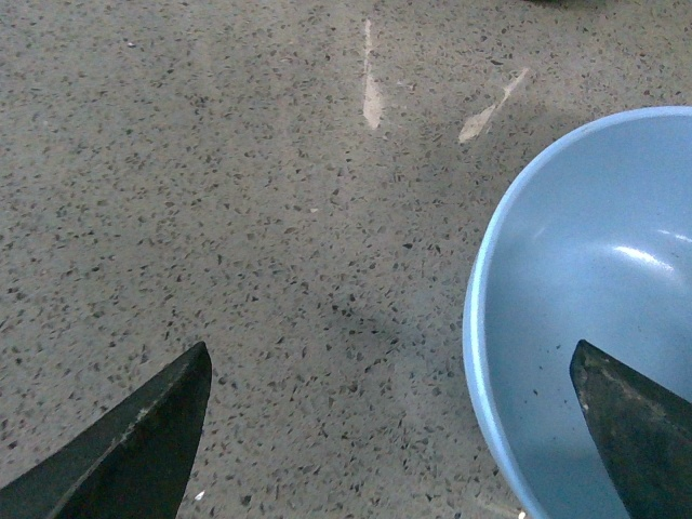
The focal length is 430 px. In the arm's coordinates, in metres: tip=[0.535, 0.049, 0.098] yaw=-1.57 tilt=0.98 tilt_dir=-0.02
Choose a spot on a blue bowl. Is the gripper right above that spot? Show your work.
Blue bowl: pixel (585, 258)
Going straight down, the gripper lands at: (364, 393)
Gap right in the image ~ 0.085 m
Gap up in the image ~ 0.050 m
Image right, in the arm's axes = (cos(yaw), sin(yaw)) = (cos(-1.57), sin(-1.57)) = (0.001, -1.000)
Image up, in the arm's axes = (-sin(yaw), cos(yaw)) = (1.000, 0.001)
Move = gap right * image right + gap up * image up = 0.085 * (0.001, -1.000) + 0.050 * (1.000, 0.001) = (0.050, -0.085) m
Target = tip + move = (0.535, 0.049) + (0.050, -0.085) = (0.585, -0.036) m
Length of the move = sqrt(0.050**2 + (-0.085)**2) = 0.099 m
Lined up (within 0.02 m)? 0.099 >= 0.02, so no
